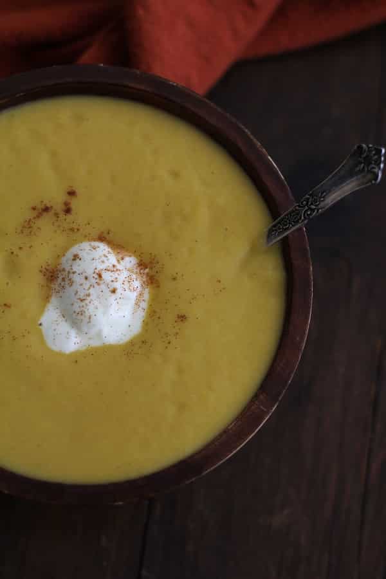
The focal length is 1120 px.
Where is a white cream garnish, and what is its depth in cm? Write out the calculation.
Position in the image: (94, 299)
Opposite edges: (53, 349), (130, 255)
Size in pixels = sqrt((130 - 53)^2 + (349 - 255)^2) = 122 px
True size: about 4.2 cm
Distance from the camera = focal length * true size / size in pixels = 1120 * 4.2 / 122 = 38.6 cm
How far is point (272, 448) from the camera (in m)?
0.430
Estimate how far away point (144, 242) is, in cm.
39.2
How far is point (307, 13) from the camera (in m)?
0.460
